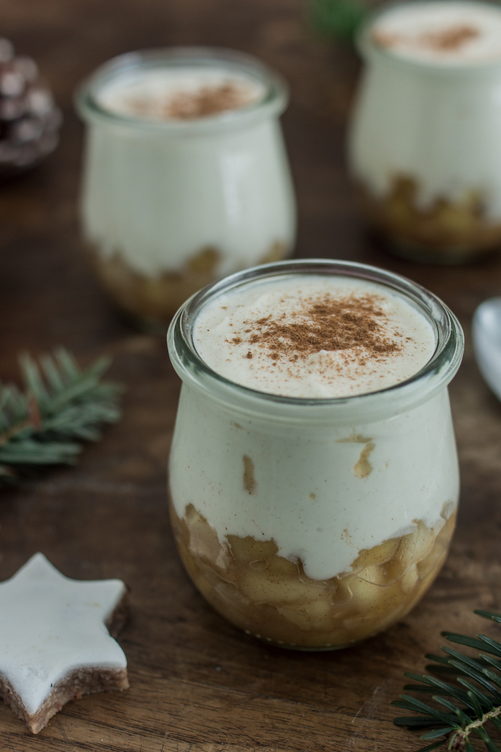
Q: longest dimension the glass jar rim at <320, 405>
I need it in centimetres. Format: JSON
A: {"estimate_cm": 6.9}
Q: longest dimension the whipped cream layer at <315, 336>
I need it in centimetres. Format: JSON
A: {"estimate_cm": 6.0}
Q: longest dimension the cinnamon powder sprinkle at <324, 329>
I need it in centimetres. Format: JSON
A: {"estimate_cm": 4.2}
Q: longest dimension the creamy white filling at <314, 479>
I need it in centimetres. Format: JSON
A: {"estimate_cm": 6.8}
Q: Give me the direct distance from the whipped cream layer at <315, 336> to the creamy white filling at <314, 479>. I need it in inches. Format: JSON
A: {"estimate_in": 1.5}
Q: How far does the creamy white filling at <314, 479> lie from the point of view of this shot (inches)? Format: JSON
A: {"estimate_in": 11.4}
